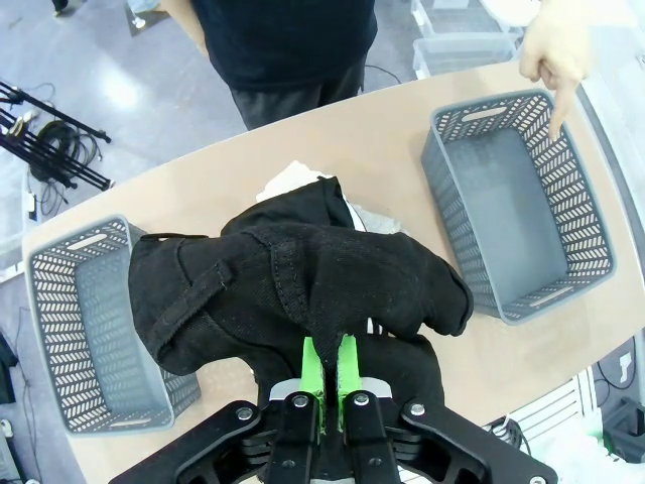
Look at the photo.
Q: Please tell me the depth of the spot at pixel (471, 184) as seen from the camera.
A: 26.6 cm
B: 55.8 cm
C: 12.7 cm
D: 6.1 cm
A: B: 55.8 cm
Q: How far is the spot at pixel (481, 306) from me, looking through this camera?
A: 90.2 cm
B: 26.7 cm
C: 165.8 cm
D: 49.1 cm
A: D: 49.1 cm
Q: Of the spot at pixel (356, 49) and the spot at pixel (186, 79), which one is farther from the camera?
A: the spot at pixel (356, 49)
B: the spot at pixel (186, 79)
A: B: the spot at pixel (186, 79)
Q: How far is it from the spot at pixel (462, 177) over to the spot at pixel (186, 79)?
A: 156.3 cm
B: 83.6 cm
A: A: 156.3 cm
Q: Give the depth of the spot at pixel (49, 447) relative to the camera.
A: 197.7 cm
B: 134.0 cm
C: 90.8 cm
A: B: 134.0 cm
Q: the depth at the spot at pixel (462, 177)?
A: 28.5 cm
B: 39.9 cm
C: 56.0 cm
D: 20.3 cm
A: C: 56.0 cm
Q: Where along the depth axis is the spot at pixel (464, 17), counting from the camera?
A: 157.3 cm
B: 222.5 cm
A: A: 157.3 cm
